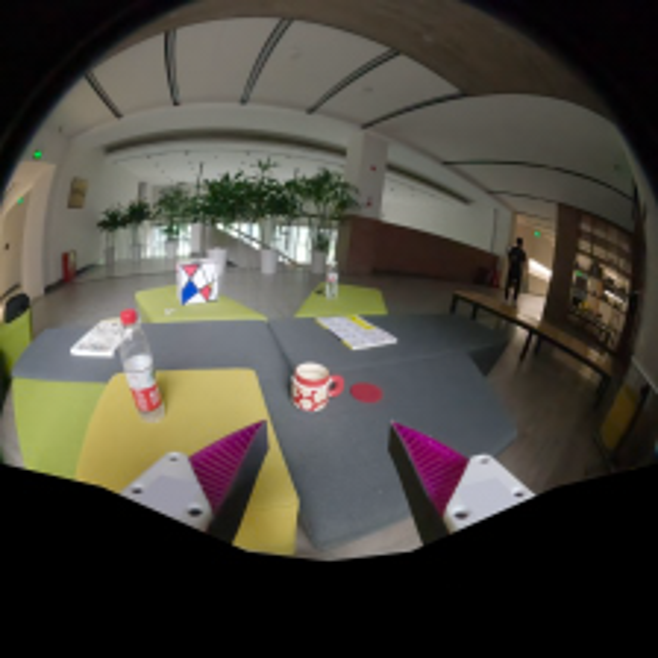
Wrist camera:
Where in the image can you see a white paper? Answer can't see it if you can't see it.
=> 356,333
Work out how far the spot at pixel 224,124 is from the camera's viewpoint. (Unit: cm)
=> 359.2 cm
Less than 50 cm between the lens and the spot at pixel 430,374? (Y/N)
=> N
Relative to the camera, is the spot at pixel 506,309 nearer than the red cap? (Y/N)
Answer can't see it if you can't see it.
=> N
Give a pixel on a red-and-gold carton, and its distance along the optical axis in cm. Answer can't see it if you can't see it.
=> can't see it
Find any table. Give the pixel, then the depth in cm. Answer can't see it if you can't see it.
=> 412,398, 69.2 cm
